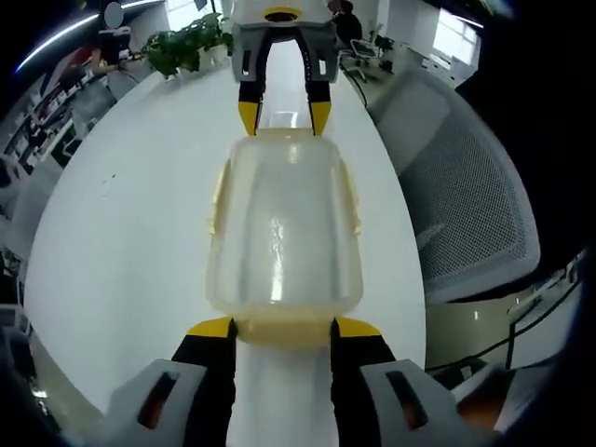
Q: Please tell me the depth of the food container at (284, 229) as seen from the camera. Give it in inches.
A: Around 7.2 in.
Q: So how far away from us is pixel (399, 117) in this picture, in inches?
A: Around 13.1 in.
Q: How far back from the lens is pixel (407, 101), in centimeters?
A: Around 30.2 cm.
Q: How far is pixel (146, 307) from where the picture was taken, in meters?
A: Around 0.192 m.
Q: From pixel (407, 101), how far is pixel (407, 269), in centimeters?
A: Around 34.2 cm.
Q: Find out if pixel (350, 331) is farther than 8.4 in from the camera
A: No.
